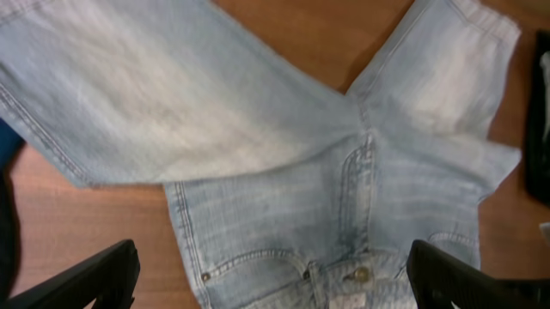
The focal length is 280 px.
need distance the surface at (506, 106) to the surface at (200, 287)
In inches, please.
20.7 inches
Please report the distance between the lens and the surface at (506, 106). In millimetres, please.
446 millimetres
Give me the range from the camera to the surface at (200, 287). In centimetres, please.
28.6 centimetres
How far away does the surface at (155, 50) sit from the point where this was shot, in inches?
11.0 inches
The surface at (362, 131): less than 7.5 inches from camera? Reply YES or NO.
NO
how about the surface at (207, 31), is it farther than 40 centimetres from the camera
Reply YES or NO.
NO
